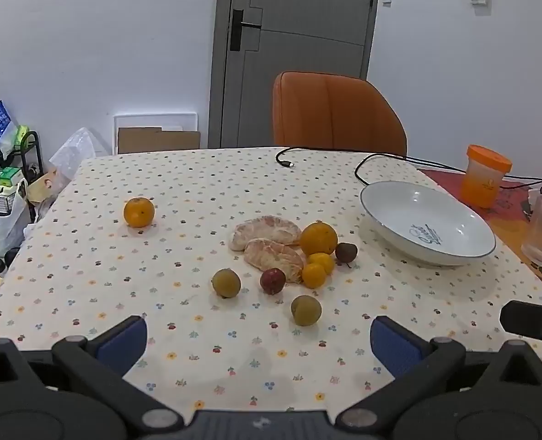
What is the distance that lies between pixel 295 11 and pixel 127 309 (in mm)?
1803

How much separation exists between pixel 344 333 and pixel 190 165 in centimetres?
41.4

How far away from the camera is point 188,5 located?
1.47 metres

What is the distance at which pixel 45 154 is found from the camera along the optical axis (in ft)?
5.34

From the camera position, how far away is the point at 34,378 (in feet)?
0.19

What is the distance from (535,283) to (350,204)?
1.045 ft

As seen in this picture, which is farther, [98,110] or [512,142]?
[98,110]

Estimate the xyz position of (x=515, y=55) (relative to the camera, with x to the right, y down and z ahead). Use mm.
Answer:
(836, -574, 838)

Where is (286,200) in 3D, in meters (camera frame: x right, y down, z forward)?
(0.023, -0.030, 0.506)

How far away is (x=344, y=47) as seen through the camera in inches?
68.91

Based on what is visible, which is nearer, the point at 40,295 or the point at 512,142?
the point at 40,295

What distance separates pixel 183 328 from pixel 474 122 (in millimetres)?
1292

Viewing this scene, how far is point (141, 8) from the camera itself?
140.3 centimetres

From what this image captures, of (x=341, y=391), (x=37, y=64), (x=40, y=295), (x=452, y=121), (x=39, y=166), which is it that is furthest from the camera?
(x=39, y=166)

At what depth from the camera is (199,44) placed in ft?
5.22

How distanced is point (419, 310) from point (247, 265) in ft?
0.63

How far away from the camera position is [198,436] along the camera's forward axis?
0.05m

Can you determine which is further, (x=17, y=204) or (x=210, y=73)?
(x=210, y=73)

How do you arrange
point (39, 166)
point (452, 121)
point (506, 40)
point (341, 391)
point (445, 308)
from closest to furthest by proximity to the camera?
point (341, 391), point (445, 308), point (506, 40), point (452, 121), point (39, 166)

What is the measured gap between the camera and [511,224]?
561 mm

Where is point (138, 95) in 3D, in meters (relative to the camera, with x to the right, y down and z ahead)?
(-0.702, -0.673, 1.641)

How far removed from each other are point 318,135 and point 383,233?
518 millimetres

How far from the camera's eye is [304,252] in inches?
14.81
